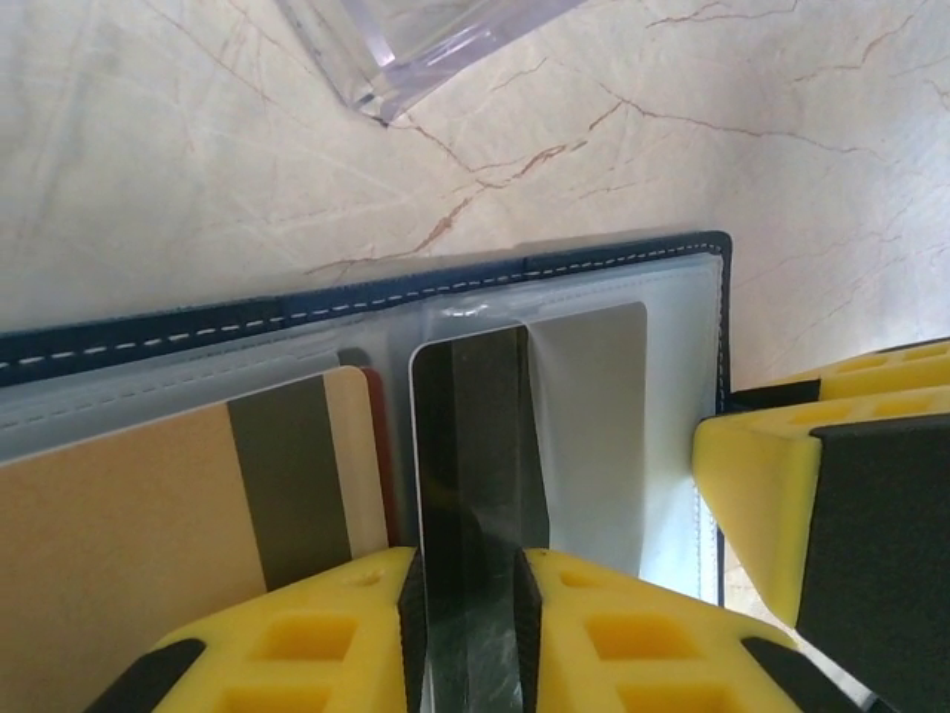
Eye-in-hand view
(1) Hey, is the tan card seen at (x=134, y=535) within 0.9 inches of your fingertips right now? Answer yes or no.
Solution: No.
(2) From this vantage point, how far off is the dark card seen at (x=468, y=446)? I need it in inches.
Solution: 3.8
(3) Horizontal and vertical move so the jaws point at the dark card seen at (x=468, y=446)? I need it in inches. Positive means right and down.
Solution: (0.0, -0.7)
